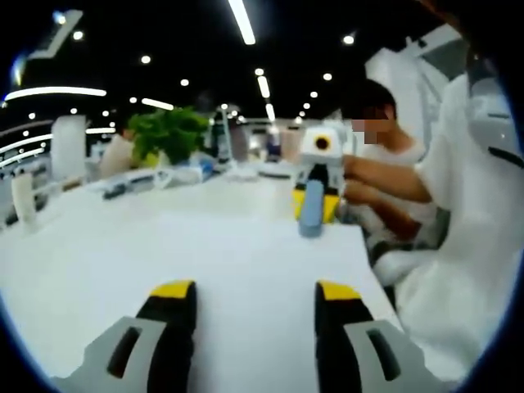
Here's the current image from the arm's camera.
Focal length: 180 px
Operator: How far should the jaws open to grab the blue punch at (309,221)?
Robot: 2.5 centimeters
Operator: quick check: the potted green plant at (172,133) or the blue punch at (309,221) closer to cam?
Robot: the blue punch
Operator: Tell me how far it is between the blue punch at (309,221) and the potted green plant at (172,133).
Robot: 47.0 centimeters
